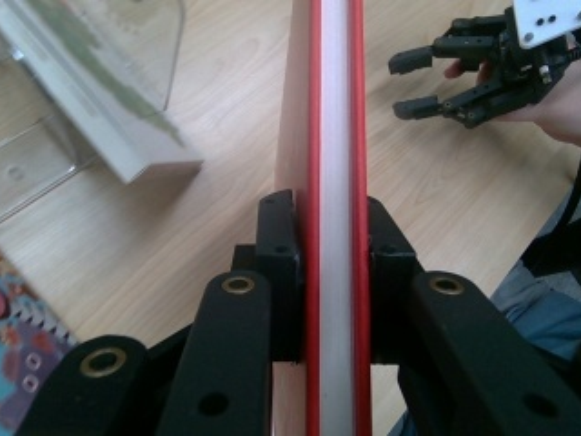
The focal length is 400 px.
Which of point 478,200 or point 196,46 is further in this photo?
point 478,200

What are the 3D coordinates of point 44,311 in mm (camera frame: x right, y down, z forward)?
(-170, 65, 265)

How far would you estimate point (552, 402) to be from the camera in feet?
0.157

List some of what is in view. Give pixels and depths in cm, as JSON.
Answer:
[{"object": "red covers", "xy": [333, 137], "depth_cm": 8.6}, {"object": "thinner white-edged book", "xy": [88, 100], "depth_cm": 19.1}]

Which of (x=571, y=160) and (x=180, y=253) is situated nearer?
(x=180, y=253)

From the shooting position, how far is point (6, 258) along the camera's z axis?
26.7 centimetres

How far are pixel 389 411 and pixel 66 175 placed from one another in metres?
0.337

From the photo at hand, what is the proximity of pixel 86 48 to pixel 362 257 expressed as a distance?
0.801 feet

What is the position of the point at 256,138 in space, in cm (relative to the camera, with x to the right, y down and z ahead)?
(-3.0, -7.1, 35.4)

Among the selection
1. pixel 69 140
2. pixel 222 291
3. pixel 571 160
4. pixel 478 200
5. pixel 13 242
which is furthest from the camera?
pixel 571 160

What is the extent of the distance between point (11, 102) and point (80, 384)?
0.317 metres

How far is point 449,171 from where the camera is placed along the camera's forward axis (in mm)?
425

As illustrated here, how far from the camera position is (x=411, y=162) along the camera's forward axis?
40.9cm

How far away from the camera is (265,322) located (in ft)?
0.206

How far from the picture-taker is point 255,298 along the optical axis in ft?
0.227

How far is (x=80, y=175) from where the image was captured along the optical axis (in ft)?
0.973

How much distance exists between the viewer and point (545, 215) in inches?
18.31

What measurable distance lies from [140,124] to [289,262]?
18.6 cm
